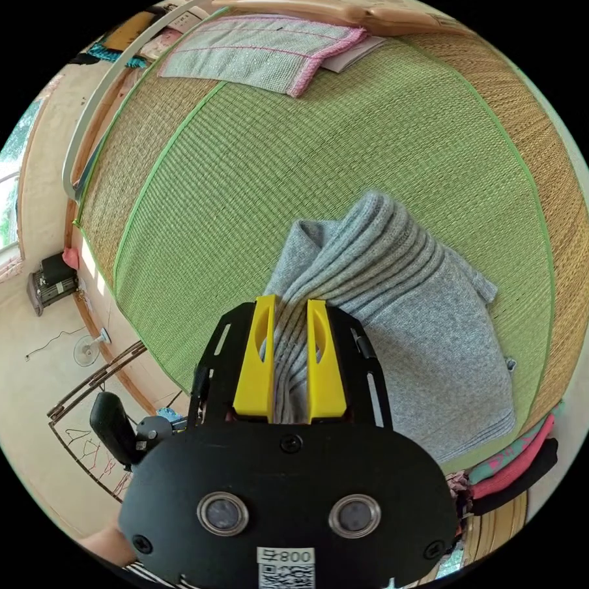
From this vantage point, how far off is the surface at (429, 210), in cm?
15.1

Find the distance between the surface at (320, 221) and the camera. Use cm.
18.0

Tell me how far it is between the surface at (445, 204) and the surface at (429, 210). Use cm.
2.2

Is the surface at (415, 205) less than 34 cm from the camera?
Yes

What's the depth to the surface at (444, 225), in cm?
15.1

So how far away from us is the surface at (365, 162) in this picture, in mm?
151

